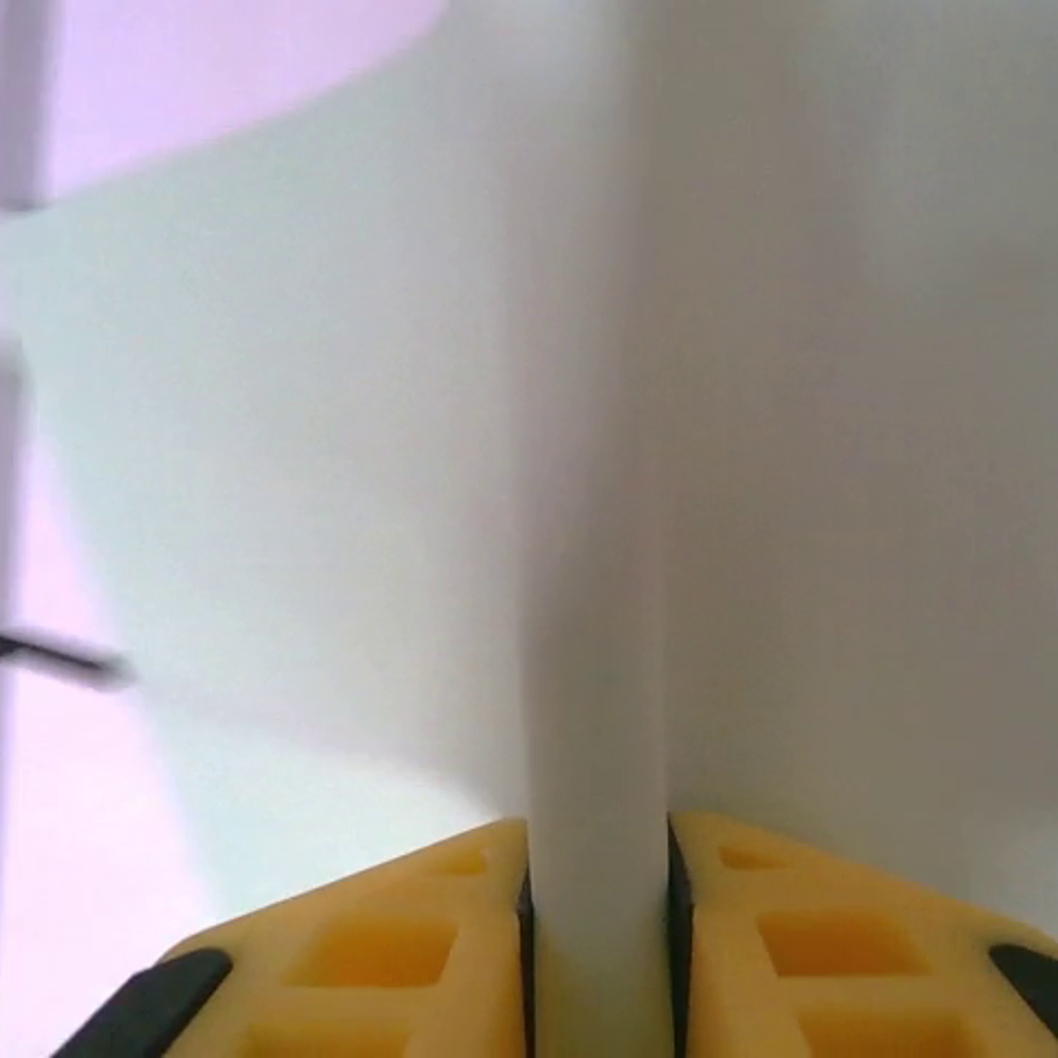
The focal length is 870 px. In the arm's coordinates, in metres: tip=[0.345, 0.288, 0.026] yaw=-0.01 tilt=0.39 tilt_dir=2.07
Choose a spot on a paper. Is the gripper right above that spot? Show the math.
Paper: pixel (931, 281)
Spot straight below the gripper: (604, 859)
Offset right in the image ≈ 0.033 m
Offset up in the image ≈ 0.060 m
Image right, in the arm's axes = (cos(yaw), sin(yaw)) = (cos(-0.01), sin(-0.01)) = (1.000, -0.010)
Image up, in the arm's axes = (-sin(yaw), cos(yaw)) = (0.010, 1.000)
Move = offset right × image right + offset up × image up = 0.033 × (1.000, -0.010) + 0.060 × (0.010, 1.000) = (0.034, 0.060) m
Target = tip + move = (0.345, 0.288) + (0.034, 0.060) = (0.379, 0.348) m
Distance to move = √(0.034² + 0.060²) = 0.069 m
Lined up (within 0.02 m)? 0.069 ≥ 0.02, so no
